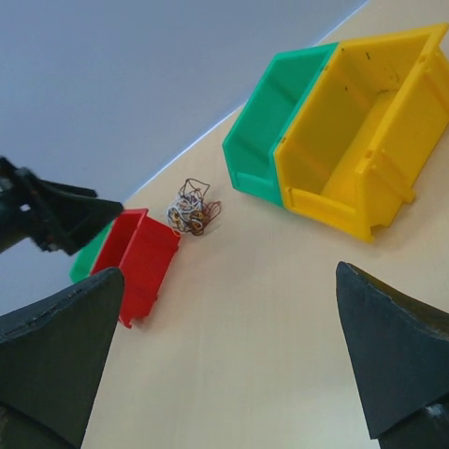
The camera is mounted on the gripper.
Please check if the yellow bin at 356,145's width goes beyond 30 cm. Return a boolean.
False

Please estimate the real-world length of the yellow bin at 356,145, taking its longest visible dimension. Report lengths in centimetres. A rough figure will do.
19 cm.

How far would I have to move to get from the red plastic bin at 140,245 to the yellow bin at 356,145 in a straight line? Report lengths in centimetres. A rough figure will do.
35 cm.

